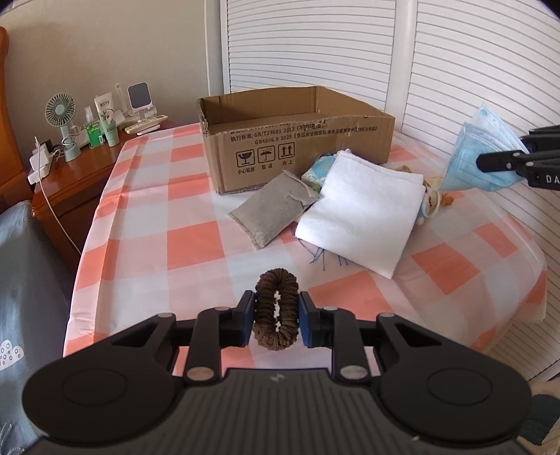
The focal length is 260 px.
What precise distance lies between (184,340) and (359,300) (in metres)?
0.15

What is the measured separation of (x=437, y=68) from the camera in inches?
14.97

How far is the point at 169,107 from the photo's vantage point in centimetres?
92.3

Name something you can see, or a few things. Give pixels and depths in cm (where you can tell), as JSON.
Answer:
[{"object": "brown hair scrunchie", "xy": [276, 308]}, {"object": "wooden nightstand", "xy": [70, 181], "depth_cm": 47.8}, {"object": "grey pouch", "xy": [273, 214], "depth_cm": 25.0}, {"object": "folded white cloth", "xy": [363, 223], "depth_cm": 21.6}]

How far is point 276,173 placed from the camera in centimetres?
31.1

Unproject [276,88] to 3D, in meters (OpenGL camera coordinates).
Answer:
(-0.001, 0.296, -0.468)

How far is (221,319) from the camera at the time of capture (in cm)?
10.3

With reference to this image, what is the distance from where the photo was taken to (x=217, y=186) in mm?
296

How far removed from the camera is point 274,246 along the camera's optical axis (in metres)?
0.25

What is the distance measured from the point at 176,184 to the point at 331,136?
0.687 ft

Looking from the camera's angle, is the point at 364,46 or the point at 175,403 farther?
the point at 364,46

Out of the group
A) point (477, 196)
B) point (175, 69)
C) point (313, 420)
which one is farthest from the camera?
point (175, 69)

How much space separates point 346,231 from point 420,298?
0.09 m

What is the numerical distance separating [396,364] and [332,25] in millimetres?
771

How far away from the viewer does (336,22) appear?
512 mm

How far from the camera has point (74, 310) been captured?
0.18m

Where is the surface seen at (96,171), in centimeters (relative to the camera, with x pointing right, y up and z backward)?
(-43.3, 15.3, -50.2)

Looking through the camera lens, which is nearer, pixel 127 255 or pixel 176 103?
pixel 127 255
